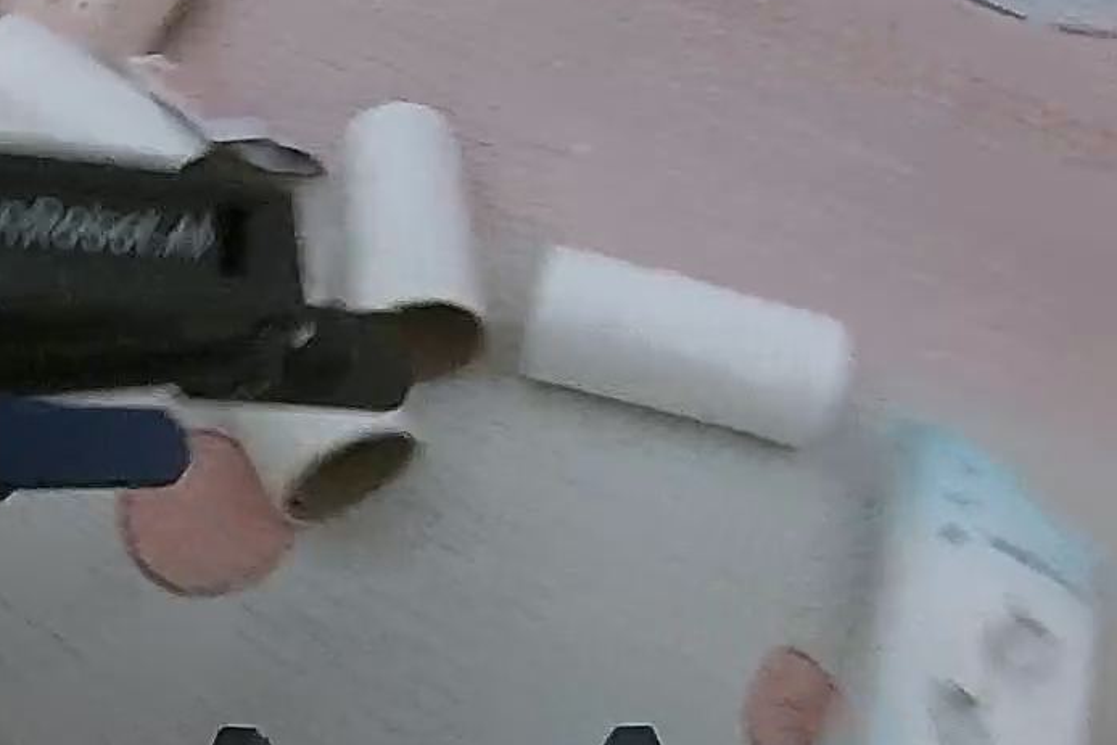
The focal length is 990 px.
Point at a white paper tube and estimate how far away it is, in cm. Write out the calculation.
Position in the image: (660, 341)
Endpoints: (673, 414), (707, 283)
Span in the image = √((707 - 673)² + (414 - 283)²) = 135 px
Physical span ≈ 4.3 cm
Depth = focal length · physical span / span in the image = 990 · 4.3 / 135 = 31.5 cm
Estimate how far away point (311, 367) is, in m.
0.173
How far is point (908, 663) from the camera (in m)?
0.227
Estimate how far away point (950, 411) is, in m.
0.332
